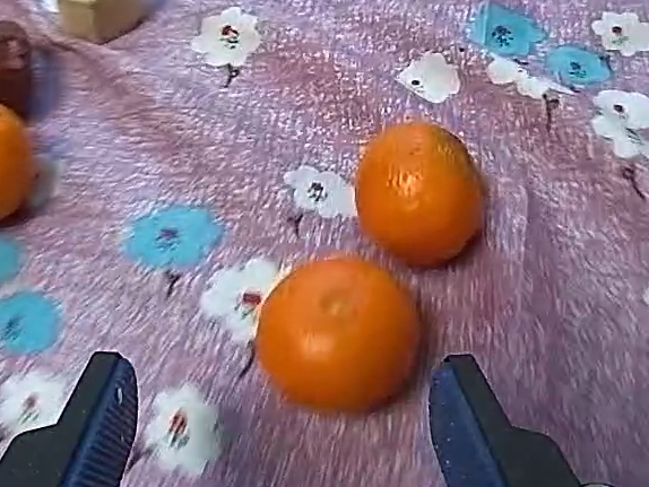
Query: What does the mandarin measure across (cm)? Round it. Answer in a sentence.
Result: I'd say 4 centimetres.
